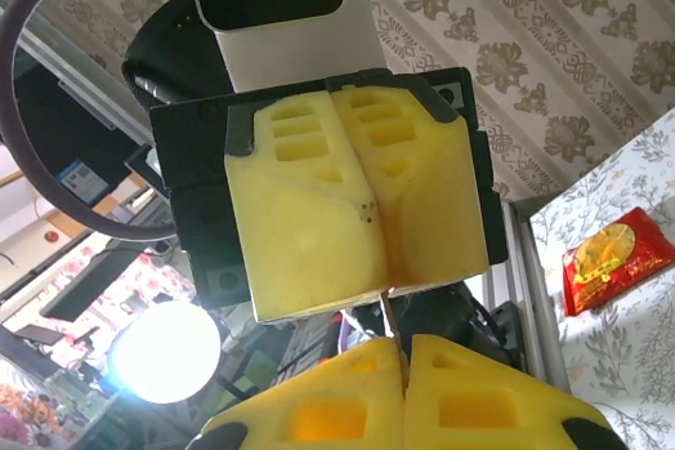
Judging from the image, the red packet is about 9.9 cm long.
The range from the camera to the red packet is 43.3 cm.
